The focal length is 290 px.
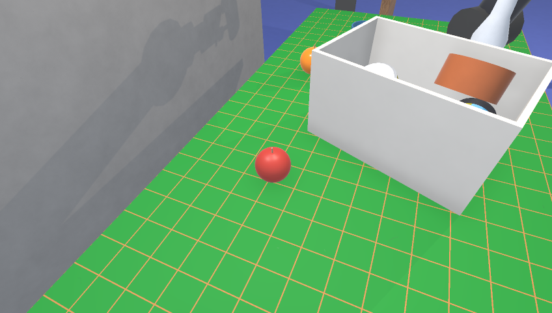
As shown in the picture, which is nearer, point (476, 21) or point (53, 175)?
point (53, 175)

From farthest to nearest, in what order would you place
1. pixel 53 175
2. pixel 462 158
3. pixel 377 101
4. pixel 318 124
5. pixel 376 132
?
pixel 53 175 → pixel 318 124 → pixel 376 132 → pixel 377 101 → pixel 462 158

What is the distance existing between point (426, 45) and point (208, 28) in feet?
2.19

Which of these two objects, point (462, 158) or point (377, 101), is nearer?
point (462, 158)

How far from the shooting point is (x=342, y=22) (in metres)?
1.00

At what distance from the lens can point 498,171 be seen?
0.50 meters

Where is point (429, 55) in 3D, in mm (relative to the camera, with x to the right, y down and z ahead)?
(283, -185, 537)

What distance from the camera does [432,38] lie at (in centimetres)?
51.9

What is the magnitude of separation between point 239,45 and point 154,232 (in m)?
0.88

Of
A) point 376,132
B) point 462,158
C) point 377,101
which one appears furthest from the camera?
point 376,132

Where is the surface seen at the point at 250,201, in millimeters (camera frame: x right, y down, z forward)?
(-41, 73, 475)

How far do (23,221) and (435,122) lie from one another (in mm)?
745

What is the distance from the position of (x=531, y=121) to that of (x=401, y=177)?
346 millimetres

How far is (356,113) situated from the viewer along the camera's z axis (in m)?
0.48

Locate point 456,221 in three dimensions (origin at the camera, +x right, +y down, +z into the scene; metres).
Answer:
(0.270, 0.097, 0.436)

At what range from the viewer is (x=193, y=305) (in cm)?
36.4

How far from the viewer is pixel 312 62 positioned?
0.49 m

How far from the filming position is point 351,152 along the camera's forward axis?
0.54 m

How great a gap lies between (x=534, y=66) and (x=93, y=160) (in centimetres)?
85.5

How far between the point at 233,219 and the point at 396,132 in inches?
11.14

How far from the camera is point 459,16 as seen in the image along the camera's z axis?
2.228 ft

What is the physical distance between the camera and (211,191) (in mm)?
492
